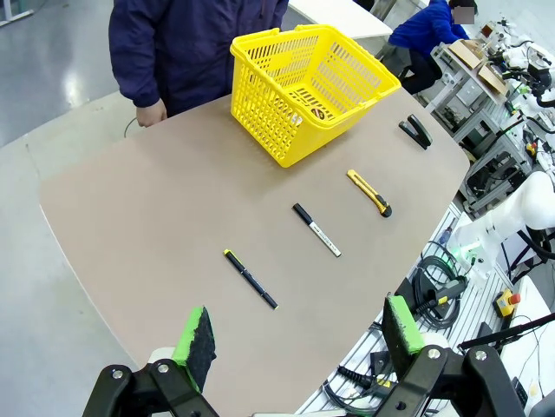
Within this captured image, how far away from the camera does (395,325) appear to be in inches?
4.43

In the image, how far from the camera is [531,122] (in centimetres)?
198.3

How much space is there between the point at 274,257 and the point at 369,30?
1310mm

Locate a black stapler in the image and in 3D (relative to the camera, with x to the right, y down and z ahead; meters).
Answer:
(419, 130), at (0.450, -0.253, 0.895)

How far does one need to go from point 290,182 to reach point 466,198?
241.0 centimetres

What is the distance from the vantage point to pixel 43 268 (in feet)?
3.708

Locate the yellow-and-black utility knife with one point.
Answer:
[370,192]

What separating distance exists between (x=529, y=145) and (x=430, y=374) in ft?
8.886

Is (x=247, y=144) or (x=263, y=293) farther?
(x=247, y=144)

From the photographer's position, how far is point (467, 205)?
240.4 cm

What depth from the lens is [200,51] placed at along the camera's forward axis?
651mm

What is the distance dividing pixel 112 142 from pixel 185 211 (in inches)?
51.86

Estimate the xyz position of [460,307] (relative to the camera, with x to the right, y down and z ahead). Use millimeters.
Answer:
(583, 303, 845)

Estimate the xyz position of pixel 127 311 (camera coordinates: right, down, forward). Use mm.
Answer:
(-234, 157, 439)

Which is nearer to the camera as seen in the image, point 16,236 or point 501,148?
point 16,236

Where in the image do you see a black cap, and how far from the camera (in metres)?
(302,213), 0.628 metres

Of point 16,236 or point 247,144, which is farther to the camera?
point 16,236

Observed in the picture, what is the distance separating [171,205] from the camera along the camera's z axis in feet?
1.798

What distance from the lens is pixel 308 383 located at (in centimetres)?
47.9

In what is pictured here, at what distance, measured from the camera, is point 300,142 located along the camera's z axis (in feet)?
1.910

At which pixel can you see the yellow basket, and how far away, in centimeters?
[338, 74], 76.0 centimeters
